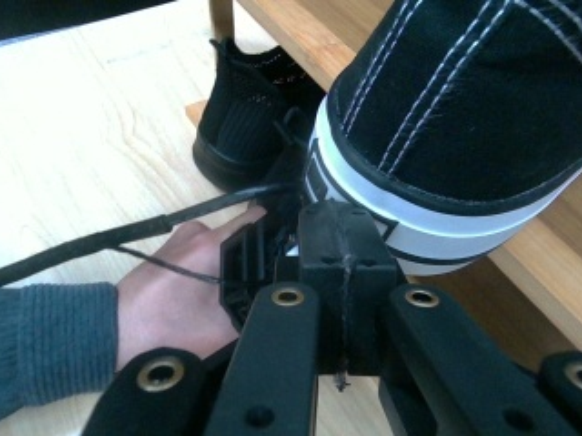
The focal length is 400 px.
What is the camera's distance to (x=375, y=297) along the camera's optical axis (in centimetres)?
8.0

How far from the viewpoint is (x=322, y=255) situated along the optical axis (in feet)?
0.277

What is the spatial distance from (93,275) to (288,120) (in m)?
0.199

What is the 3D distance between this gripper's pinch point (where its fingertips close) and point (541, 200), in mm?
67

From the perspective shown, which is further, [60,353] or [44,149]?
[44,149]

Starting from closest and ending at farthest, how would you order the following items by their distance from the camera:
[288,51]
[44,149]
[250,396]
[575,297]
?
1. [250,396]
2. [575,297]
3. [288,51]
4. [44,149]

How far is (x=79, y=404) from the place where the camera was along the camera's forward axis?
0.860 ft

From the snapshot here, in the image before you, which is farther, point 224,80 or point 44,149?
point 44,149

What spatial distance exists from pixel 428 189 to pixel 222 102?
8.23 inches

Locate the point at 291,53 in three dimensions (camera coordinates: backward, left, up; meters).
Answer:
(-0.185, 0.000, 0.077)

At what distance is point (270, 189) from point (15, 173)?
0.283m

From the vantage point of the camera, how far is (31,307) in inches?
8.08

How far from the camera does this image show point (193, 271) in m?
0.225

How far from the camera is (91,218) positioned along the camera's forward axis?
13.24 inches

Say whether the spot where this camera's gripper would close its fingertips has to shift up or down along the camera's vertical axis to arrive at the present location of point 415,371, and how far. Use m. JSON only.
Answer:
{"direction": "down", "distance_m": 0.018}

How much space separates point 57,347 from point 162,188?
182 mm

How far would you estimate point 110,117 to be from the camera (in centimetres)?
40.0

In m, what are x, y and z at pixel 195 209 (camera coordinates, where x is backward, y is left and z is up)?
(-0.196, 0.047, 0.004)

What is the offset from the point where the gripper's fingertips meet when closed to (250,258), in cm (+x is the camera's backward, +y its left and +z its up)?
(-9.2, 3.0, -1.5)

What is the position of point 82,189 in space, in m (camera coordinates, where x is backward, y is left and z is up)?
(-0.351, 0.185, 0.025)

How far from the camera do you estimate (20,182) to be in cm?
35.0

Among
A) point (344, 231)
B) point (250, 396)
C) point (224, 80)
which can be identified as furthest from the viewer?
point (224, 80)

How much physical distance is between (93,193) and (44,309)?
0.166 metres

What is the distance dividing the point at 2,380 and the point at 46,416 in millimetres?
79

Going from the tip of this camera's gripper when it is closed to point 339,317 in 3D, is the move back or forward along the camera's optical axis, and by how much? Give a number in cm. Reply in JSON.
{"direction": "back", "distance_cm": 3.0}

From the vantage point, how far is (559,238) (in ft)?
0.439

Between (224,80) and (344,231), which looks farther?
(224,80)
